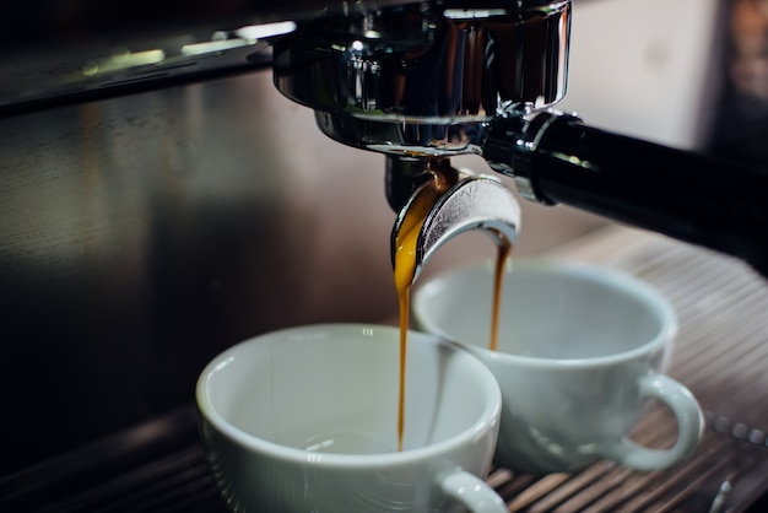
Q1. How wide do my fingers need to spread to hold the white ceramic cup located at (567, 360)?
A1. around 97 millimeters

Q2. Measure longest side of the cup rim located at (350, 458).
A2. around 82 millimeters

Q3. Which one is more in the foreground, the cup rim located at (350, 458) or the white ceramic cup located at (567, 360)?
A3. the cup rim

